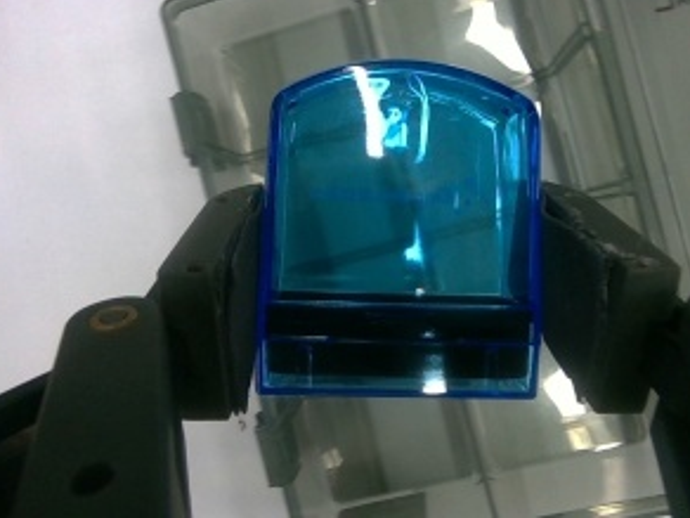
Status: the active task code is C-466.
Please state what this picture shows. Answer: The picture shows a dark gripper holding a translucent blue plastic object above a clear, compartmented container.
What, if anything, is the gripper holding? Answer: A translucent blue plastic case
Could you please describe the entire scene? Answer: Two dark gripper fingers hold a shiny, translucent blue plastic object with a curved top edge between them. Behind it is a transparent plastic container with dividers, resting on a pale surface. Bright reflections are visible on both the blue object and the container.
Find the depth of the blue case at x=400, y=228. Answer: The depth is 89 mm.
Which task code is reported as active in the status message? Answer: The active task code is C-466.
